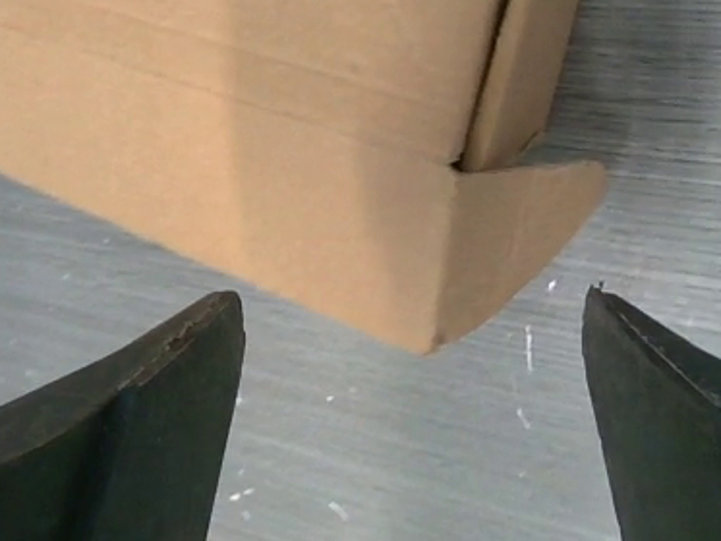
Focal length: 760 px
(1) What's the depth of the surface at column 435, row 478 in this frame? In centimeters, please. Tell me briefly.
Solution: The surface at column 435, row 478 sits 29.1 cm from the camera.
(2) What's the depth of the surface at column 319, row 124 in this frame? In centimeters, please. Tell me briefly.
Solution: The surface at column 319, row 124 sits 19.3 cm from the camera.
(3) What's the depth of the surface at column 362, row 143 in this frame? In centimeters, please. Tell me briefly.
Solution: The surface at column 362, row 143 sits 18.9 cm from the camera.
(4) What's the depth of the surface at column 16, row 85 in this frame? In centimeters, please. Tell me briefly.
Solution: The surface at column 16, row 85 sits 24.0 cm from the camera.
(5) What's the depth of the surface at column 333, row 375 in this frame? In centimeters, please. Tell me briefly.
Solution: The surface at column 333, row 375 sits 29.8 cm from the camera.
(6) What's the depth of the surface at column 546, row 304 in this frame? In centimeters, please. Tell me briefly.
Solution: The surface at column 546, row 304 sits 25.0 cm from the camera.
